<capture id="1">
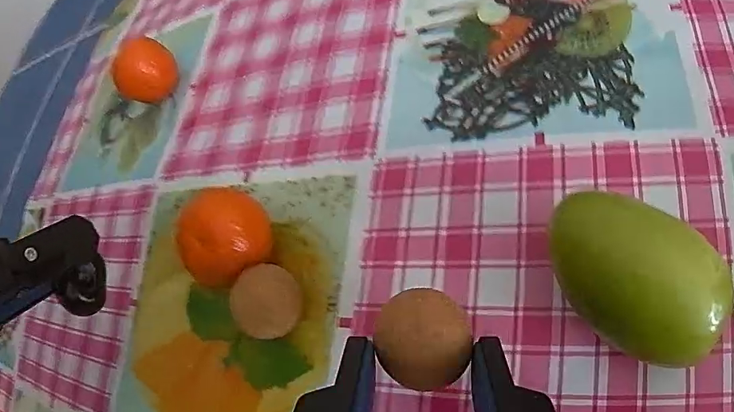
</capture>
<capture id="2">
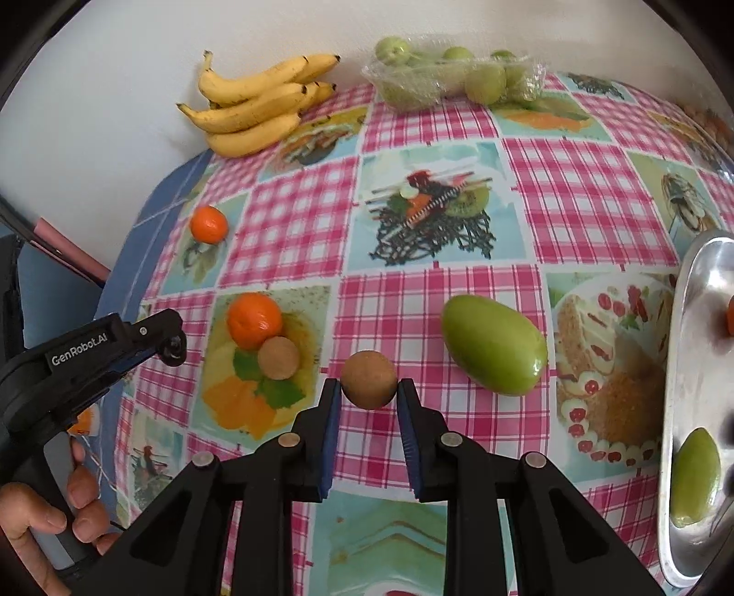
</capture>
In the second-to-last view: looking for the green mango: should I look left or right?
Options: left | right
right
